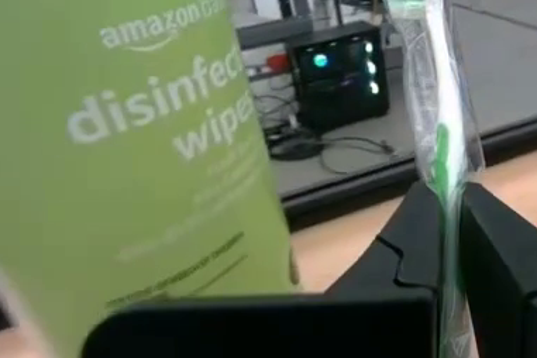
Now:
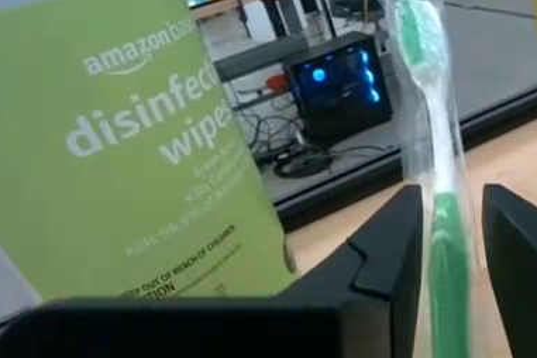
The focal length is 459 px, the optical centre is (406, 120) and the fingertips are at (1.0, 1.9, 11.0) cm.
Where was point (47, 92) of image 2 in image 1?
[54, 64]
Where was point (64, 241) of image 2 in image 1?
[52, 238]
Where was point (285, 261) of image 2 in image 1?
[289, 273]
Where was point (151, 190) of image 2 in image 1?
[158, 188]
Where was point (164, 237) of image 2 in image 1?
[165, 242]
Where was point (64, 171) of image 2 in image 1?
[62, 157]
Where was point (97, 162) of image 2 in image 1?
[102, 151]
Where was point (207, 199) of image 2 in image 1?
[218, 202]
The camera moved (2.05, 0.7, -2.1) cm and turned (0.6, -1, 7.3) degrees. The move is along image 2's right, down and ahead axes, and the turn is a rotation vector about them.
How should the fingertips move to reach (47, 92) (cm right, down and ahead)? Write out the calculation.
In image 1: (54, 64)
Lens distortion: small
Corrected for the turn = (54, 64) rotated by (-0.6, 1, -7.3) degrees = (63, 114)
Shift in y = 114 - 92 = 22 px
Pixels from centre = 114 - 120 = -6 px
Depth = (focal length · move down - pixels from centre · move ahead) / shift = (459 · 0.7 - (-6) · (-2.1)) / 22 = (321.3 - 12.6) / 22 = 308.7 / 22 = 14.0 cm
Right of the camera ≈ -11.1 cm
Down from the camera ≈ -0.9 cm
Offset = (right, down, depth) - fingertips = (-11.1, -0.9, 14.0) - (1.0, 1.9, 11.0) = (-12.1, -2.8, 3.0) cm
Between the fingers? no
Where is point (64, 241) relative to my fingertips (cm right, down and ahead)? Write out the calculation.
In image 1: (52, 238)
Lens distortion: small
Corrected for the turn = (52, 238) rotated by (-0.6, 1, -7.3) degrees = (81, 285)
Shift in y = 285 - 241 = 44 px
Pixels from centre = 285 - 120 = 165 px
Depth = (focal length · move down - pixels from centre · move ahead) / shift = (459 · 0.7 - 165 · (-2.1)) / 44 = (321.3 - (-346.5)) / 44 = 667.8 / 44 = 15.2 cm
Right of the camera ≈ -11.5 cm
Down from the camera ≈ 4.1 cm
Offset = (right, down, depth) - fingertips = (-11.5, 4.1, 15.2) - (1.0, 1.9, 11.0) = (-12.5, 2.2, 4.2) cm
Between the fingers? no
